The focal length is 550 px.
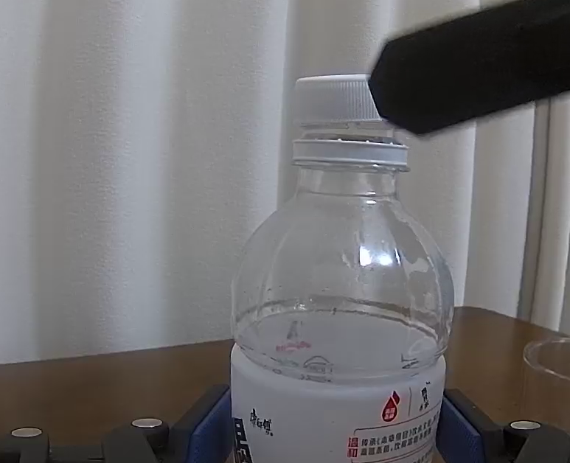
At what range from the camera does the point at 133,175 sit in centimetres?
47.0

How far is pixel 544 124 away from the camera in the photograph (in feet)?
2.31

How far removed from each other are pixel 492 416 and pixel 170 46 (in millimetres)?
405

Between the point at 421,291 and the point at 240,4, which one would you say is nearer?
the point at 421,291

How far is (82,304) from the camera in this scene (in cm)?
46.1

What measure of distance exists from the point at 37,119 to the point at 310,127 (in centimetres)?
36.6

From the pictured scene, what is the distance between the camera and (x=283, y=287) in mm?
127

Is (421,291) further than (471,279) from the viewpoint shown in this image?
No

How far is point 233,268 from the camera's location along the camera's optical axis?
55.2 centimetres

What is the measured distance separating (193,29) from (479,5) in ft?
1.19

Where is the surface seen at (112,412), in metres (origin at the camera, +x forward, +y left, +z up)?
(0.339, 0.115, -0.117)

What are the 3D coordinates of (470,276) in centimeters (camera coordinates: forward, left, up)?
(70.0, -24.4, -5.8)

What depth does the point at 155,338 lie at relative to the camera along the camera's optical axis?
0.51 meters

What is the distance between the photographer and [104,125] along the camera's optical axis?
450 millimetres

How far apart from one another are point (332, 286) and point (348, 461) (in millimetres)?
42

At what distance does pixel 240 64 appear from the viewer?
1.709ft

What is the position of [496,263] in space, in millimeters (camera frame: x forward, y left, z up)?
(711, -285, -41)

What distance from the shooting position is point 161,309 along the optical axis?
507 mm

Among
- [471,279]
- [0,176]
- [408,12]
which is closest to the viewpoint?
[0,176]

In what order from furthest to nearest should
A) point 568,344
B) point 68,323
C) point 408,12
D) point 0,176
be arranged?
1. point 408,12
2. point 68,323
3. point 0,176
4. point 568,344

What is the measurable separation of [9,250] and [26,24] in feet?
0.61

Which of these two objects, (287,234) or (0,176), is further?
(0,176)

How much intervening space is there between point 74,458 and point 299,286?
0.205ft
